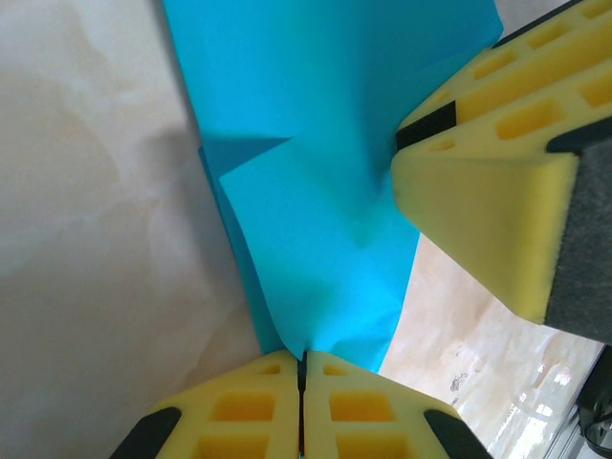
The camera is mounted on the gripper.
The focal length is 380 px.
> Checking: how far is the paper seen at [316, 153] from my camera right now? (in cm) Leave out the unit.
8.5
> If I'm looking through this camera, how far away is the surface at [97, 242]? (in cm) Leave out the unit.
6.4
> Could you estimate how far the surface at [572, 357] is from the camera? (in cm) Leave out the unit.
23.3
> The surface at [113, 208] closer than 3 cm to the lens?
No.
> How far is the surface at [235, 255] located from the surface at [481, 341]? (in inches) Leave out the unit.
4.9
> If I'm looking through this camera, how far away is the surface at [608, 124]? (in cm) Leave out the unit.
5.2
